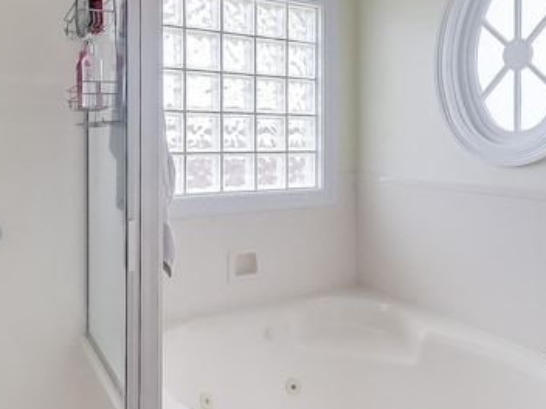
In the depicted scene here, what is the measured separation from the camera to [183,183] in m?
2.03

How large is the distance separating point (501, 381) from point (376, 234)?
2.70 feet

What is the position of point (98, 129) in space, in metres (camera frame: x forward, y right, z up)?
(1.46, -0.57, 0.24)

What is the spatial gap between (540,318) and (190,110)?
61.0 inches

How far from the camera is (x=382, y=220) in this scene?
2433 millimetres

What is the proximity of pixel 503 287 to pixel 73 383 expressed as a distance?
164cm

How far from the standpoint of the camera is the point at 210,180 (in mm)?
2115

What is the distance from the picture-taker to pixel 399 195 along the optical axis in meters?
2.34

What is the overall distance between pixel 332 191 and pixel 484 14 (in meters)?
1.01

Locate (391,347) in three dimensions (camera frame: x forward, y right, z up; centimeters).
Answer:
(220, 50, -61)

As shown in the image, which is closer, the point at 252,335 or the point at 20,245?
the point at 20,245

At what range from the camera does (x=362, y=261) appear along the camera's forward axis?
256cm

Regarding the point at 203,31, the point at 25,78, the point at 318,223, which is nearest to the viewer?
the point at 25,78

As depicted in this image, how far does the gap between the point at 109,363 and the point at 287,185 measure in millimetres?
1242

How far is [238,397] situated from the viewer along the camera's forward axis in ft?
6.49

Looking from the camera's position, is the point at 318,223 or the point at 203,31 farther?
the point at 318,223

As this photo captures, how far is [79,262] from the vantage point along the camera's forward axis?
1658 mm

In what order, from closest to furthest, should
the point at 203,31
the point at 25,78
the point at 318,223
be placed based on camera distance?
the point at 25,78 → the point at 203,31 → the point at 318,223

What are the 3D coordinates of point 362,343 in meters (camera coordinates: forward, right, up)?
(2.26, 0.38, -0.62)

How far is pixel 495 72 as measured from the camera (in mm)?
2039

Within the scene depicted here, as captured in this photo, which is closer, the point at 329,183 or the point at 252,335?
the point at 252,335

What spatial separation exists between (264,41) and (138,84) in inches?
47.0

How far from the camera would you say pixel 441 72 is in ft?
6.90
